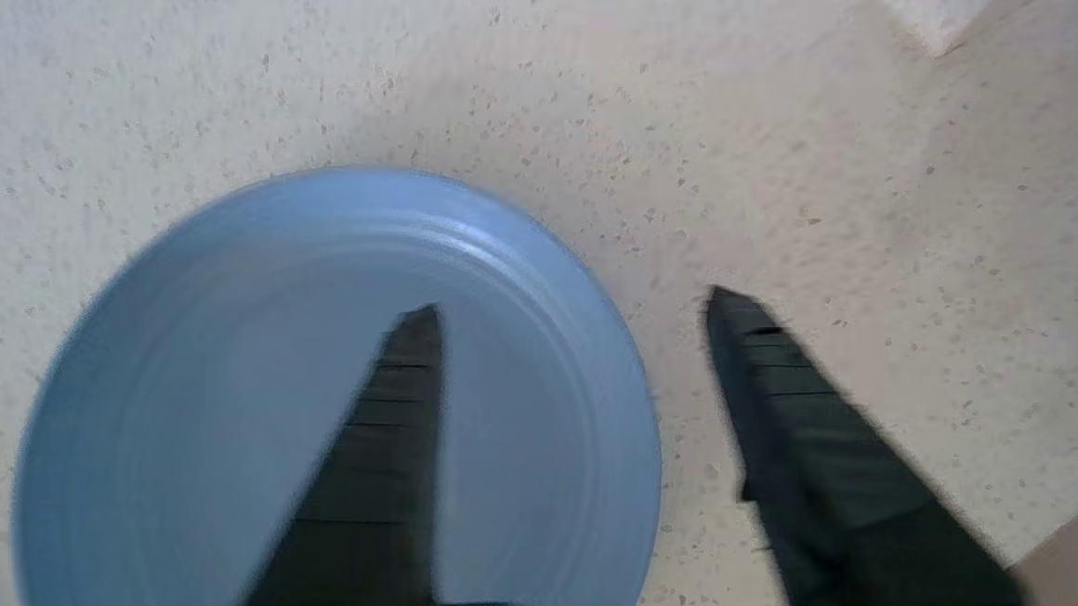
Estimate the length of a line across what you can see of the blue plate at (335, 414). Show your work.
Real size ≈ 20.5 cm
Edge pixels: (28, 424), (650, 404)
Apparent size = √((650 − 28)² + (424 − 404)²) = 622 px
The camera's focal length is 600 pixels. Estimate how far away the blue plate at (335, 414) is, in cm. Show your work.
Distance from the camera = focal length × real size ÷ apparent size = 600 × 20.5 ÷ 622 = 19.8 cm
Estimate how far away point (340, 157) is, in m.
0.234
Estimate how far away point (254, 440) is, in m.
0.217
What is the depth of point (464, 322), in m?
0.221
